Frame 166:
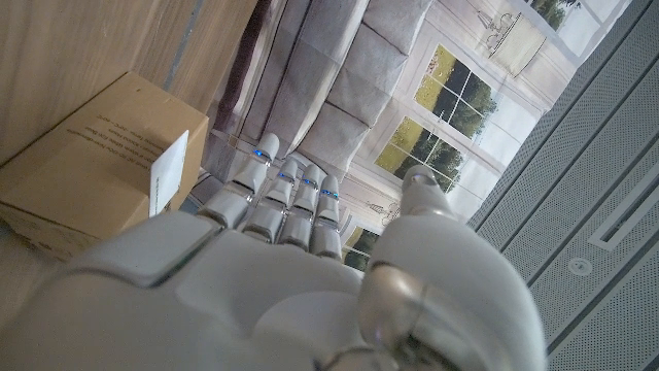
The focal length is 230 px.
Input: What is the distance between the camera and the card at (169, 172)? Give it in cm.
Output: Roughly 21.6 cm
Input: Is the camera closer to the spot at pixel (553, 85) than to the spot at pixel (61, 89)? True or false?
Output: False
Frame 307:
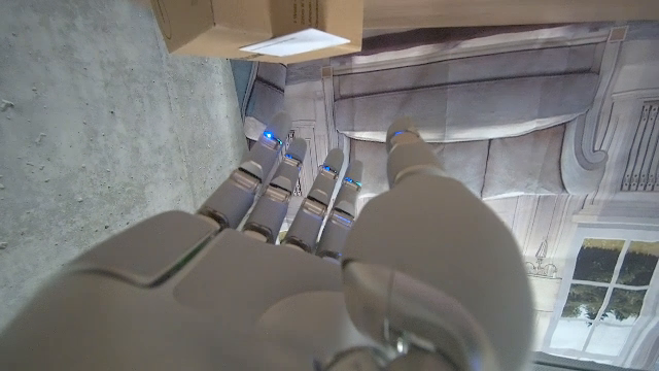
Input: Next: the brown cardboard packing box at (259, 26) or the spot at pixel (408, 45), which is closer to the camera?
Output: The brown cardboard packing box at (259, 26)
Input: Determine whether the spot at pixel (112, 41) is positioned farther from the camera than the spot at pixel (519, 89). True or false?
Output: False
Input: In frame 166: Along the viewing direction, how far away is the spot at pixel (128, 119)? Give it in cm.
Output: Roughly 21.5 cm
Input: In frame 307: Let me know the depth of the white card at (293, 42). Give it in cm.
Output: Roughly 18.8 cm
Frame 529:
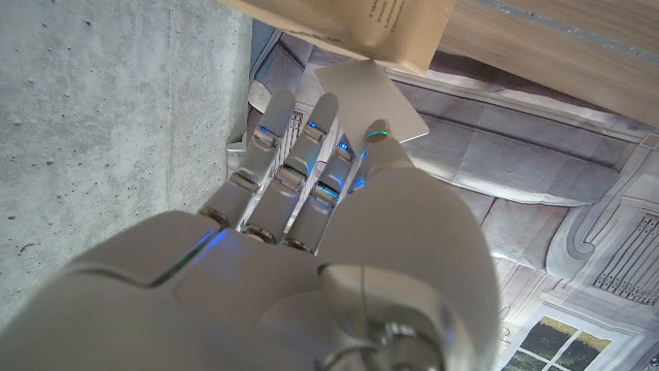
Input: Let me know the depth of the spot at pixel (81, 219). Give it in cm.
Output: Roughly 34.4 cm
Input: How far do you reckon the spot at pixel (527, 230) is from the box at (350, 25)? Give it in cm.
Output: Roughly 66.0 cm
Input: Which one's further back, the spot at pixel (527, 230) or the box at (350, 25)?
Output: The spot at pixel (527, 230)
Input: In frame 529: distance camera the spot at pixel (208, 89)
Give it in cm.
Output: Roughly 51.5 cm
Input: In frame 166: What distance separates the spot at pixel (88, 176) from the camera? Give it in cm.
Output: Roughly 18.2 cm
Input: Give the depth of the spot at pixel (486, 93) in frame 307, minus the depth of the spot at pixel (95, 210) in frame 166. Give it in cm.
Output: 34.1 cm
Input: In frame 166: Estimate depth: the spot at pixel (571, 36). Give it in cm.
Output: Roughly 63.6 cm
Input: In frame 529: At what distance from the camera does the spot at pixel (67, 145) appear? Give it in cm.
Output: Roughly 29.6 cm
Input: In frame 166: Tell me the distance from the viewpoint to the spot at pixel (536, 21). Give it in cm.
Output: Roughly 61.1 cm
